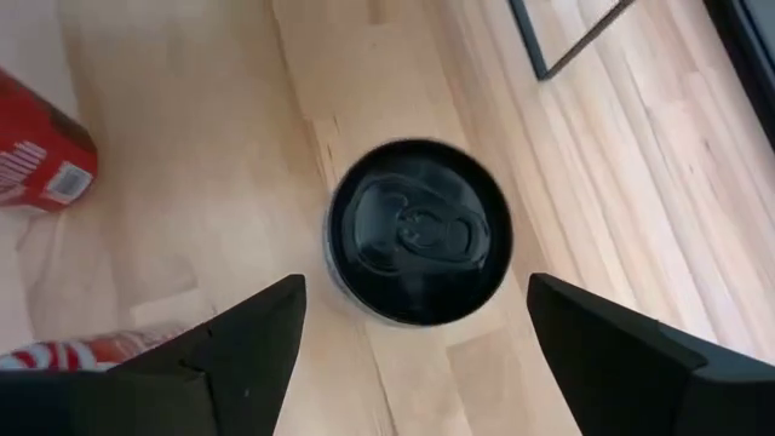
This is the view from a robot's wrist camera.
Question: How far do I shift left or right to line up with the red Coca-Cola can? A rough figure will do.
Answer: 18 cm left

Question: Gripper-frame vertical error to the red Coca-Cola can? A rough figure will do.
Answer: 2 cm up

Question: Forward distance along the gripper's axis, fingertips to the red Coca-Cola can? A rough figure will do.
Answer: 10 cm

